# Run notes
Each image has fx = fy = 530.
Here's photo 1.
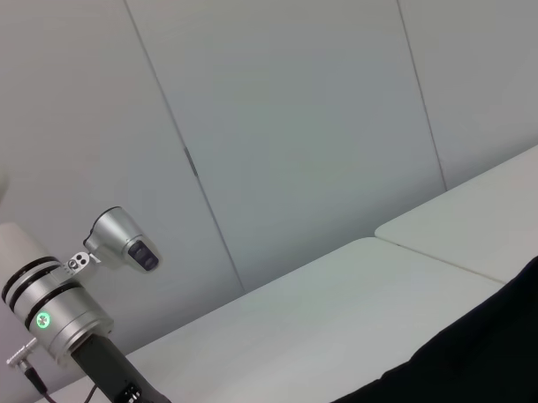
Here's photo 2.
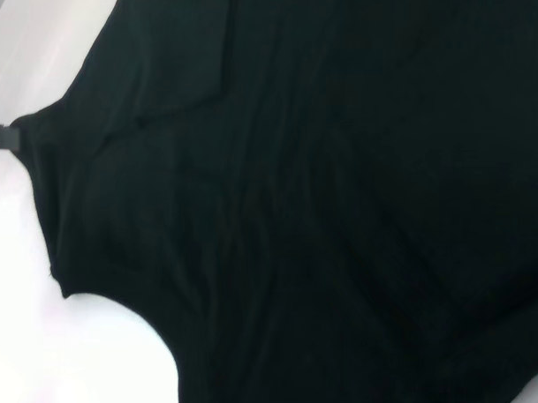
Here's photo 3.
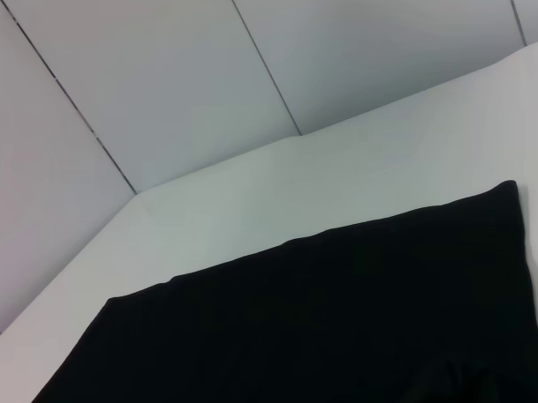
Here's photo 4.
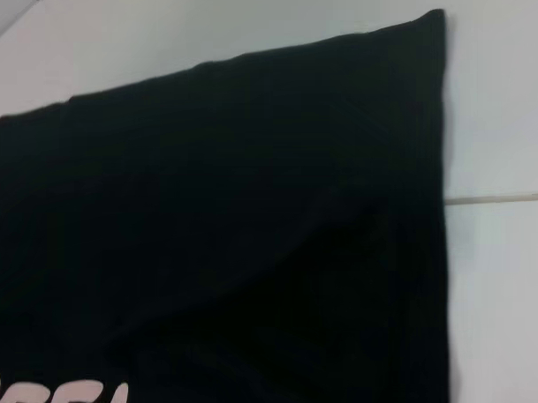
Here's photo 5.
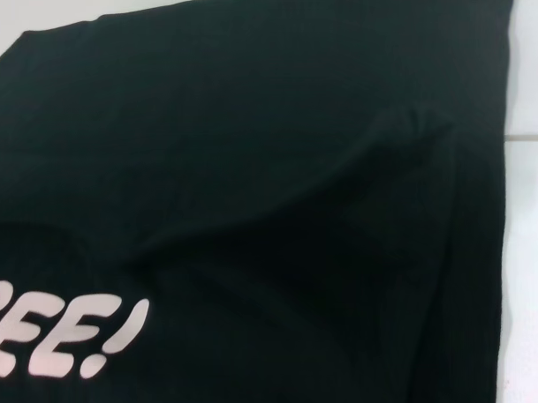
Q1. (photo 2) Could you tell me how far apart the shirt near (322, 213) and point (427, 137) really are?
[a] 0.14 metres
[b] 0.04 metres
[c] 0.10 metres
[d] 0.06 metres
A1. d

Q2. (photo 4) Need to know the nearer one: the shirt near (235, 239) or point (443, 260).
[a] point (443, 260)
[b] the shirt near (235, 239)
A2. a

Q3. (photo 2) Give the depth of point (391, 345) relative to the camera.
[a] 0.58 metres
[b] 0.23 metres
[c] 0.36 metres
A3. b

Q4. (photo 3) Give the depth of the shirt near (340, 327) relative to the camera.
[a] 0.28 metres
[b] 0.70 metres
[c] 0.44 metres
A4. c

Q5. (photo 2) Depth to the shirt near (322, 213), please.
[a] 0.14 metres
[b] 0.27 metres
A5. b

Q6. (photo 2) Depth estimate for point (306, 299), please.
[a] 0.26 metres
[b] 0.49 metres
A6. a

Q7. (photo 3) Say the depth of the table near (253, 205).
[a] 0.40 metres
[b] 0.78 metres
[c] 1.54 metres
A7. b

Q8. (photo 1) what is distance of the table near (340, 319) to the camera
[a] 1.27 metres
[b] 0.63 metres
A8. b

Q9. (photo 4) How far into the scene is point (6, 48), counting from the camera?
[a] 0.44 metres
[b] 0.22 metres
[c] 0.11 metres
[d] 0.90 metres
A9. d

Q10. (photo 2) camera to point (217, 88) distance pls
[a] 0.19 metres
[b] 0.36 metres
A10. b

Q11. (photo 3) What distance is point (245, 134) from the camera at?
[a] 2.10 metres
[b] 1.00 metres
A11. b

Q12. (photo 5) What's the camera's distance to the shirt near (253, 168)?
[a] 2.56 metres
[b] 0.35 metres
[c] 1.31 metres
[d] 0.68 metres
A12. b

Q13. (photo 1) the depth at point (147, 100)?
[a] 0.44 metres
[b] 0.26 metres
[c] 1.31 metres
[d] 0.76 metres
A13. d

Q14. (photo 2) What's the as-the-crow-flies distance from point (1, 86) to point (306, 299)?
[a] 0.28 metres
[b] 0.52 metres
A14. b

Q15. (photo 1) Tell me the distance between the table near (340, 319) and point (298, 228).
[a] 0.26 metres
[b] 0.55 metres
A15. a

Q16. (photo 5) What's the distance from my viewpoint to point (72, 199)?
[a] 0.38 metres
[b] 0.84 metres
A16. a

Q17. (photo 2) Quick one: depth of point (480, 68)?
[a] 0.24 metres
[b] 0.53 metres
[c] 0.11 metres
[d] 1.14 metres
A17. a

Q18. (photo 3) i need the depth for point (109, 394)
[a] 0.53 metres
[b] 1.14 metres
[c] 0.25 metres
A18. a

